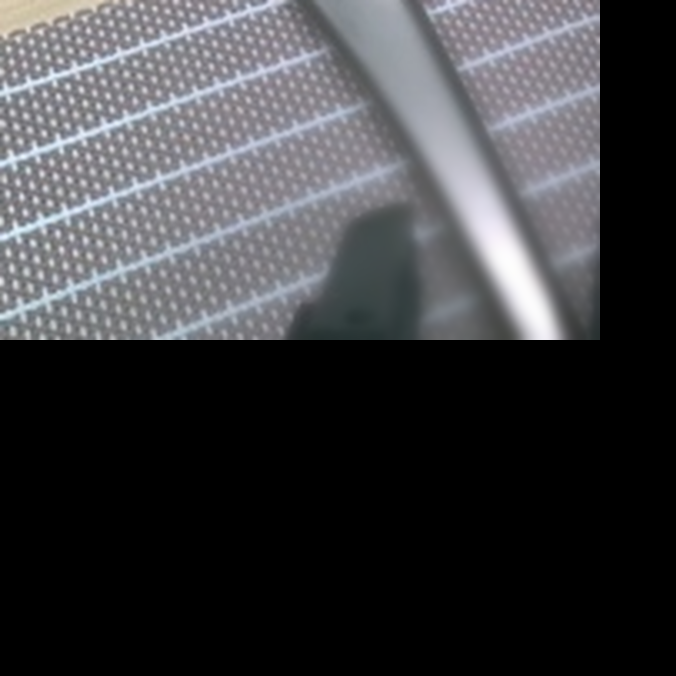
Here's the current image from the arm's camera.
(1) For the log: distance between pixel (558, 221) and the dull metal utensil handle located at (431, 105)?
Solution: Approx. 28 mm.
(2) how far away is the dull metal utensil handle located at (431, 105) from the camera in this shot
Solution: Approx. 119 mm.
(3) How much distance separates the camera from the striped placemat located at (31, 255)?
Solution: Approx. 122 mm.
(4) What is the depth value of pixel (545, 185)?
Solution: Approx. 114 mm.
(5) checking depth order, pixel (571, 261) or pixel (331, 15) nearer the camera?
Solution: Pixel (571, 261).
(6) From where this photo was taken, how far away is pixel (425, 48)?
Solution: Approx. 123 mm.
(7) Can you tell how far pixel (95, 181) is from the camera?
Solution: Approx. 126 mm.
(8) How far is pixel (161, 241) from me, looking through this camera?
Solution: Approx. 120 mm.
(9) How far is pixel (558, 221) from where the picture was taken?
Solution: Approx. 111 mm.
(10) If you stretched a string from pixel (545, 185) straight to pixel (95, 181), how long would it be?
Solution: Approx. 73 mm.
